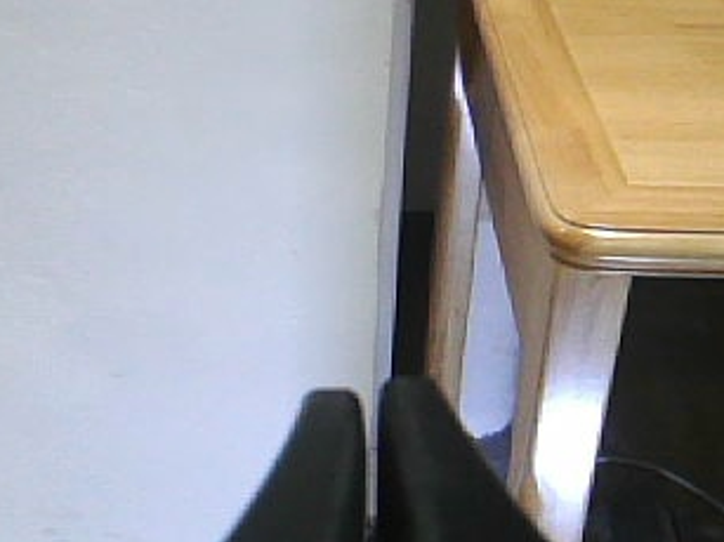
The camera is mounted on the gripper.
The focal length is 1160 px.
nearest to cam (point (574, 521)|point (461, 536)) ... point (461, 536)
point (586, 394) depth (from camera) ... 24 in
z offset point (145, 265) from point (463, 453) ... 31 in
